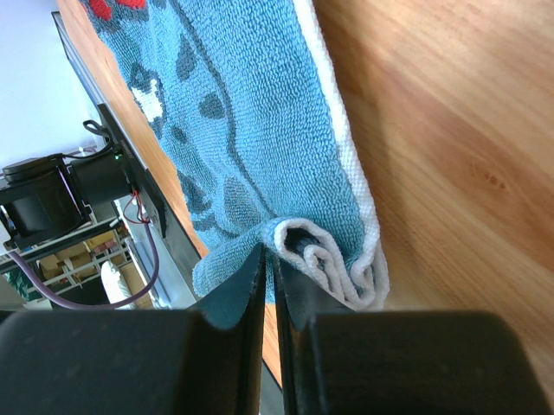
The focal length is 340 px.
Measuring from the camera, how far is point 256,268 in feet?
0.365

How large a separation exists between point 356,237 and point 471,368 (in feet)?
0.237

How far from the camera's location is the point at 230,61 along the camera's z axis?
0.110m

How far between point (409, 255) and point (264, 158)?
57 millimetres

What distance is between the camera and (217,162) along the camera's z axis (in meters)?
0.148

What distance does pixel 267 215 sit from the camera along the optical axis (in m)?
0.136

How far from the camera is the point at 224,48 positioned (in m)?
0.109

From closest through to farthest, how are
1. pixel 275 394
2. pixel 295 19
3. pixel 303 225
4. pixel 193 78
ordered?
pixel 295 19 → pixel 303 225 → pixel 193 78 → pixel 275 394

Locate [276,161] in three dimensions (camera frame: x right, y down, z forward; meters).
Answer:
(0.001, -0.015, 0.114)

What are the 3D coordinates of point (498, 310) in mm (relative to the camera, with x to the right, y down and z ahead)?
(55, 26, 81)

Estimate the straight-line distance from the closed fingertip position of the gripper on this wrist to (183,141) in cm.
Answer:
7.1

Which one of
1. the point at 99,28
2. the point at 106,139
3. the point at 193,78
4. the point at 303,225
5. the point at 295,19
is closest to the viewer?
the point at 295,19

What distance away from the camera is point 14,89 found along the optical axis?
571mm

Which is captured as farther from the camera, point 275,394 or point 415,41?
point 275,394

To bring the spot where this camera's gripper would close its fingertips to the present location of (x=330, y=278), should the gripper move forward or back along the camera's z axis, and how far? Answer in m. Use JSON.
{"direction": "back", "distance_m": 0.044}

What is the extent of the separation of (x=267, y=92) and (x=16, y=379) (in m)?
0.091

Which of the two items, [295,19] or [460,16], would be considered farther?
[295,19]

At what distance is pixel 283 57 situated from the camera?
93 mm

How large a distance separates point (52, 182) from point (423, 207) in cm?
38.9

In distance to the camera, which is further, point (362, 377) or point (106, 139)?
point (106, 139)

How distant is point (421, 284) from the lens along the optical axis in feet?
0.326

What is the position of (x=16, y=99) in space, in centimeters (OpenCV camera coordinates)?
(-45.3, -18.8, 58.5)

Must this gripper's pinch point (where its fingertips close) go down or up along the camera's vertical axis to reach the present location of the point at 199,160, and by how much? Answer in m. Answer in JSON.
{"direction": "up", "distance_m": 0.043}

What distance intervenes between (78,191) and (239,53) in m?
0.360

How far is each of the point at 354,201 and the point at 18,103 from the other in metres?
0.711

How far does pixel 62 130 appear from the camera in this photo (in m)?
0.677

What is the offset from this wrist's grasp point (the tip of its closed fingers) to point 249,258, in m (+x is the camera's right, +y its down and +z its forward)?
(-0.008, -0.001, -0.025)
